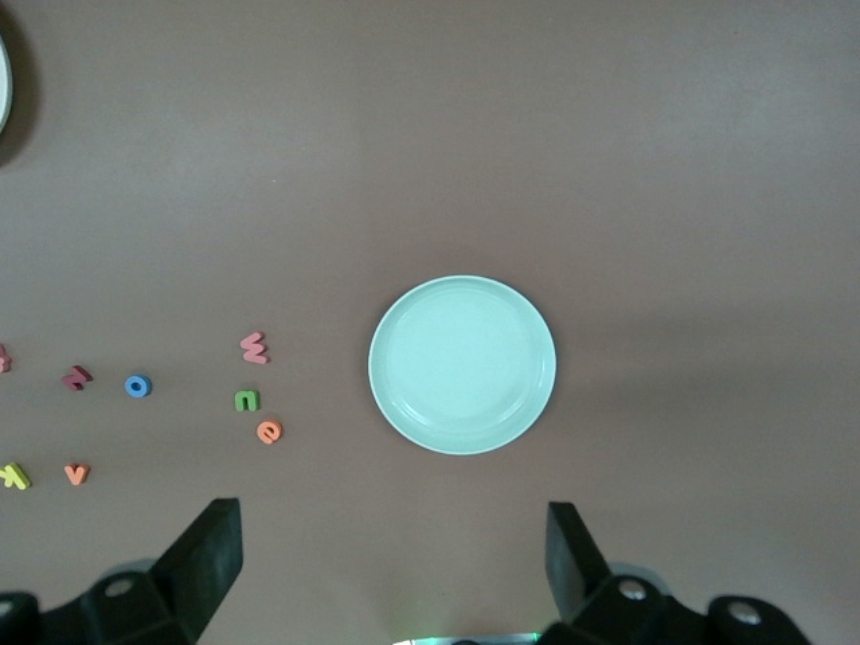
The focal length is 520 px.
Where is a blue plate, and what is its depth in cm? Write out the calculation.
Location: (461, 368)
Edges: (397, 429), (526, 300)
Size in pixels = √((526 − 397)² + (429 − 300)²) = 182 px
Physical size ≈ 19.8 cm
Distance = focal length × physical size / size in pixels = 520 × 19.8 / 182 = 56.6 cm
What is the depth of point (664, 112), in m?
0.52
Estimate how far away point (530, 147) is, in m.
0.53
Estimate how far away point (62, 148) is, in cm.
53.4
